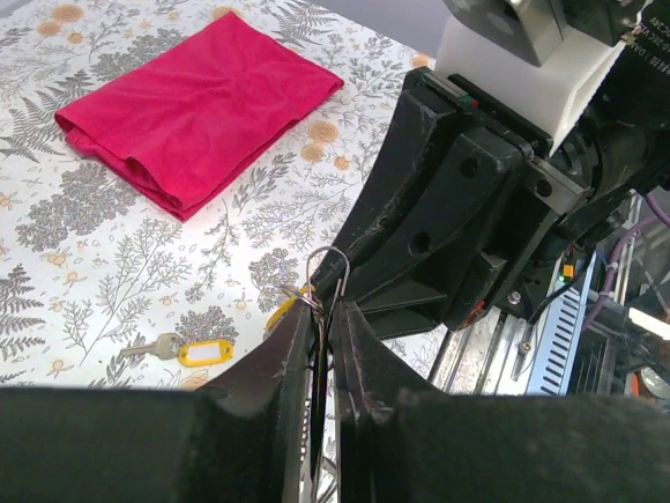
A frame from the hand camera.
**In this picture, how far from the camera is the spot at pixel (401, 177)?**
0.169 m

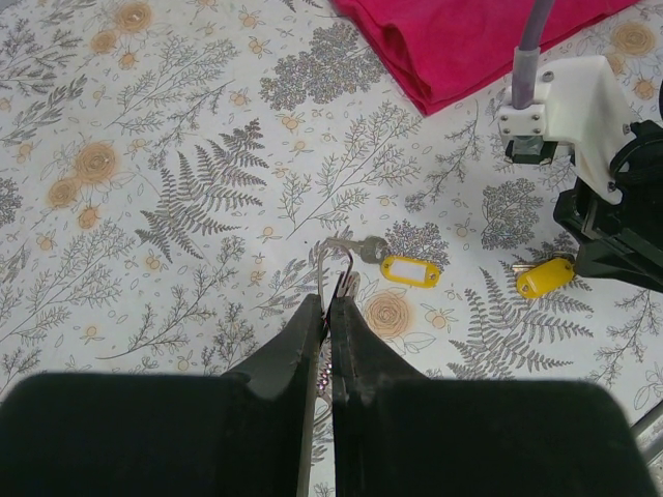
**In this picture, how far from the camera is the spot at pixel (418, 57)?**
0.359 m

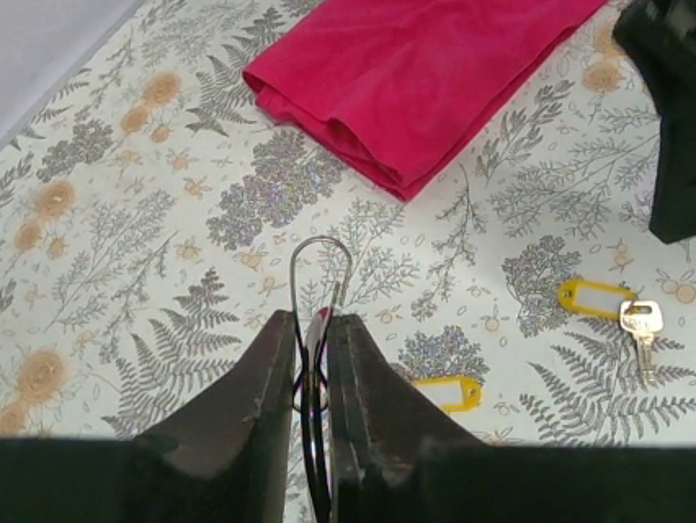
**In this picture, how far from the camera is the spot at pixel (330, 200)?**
0.503 m

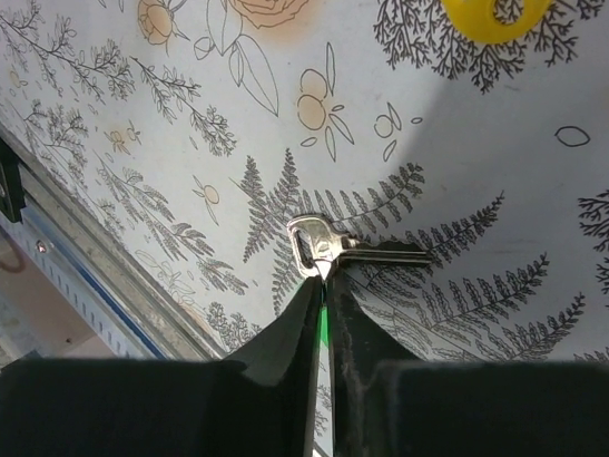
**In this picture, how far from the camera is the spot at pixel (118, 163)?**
0.216 m

